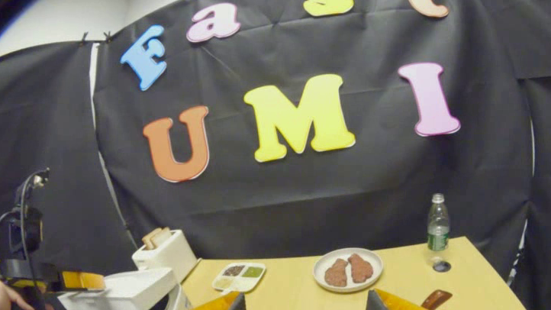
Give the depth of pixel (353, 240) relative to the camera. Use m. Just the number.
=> 0.806
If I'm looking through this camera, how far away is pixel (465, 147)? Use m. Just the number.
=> 0.702
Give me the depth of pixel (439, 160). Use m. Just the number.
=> 0.732
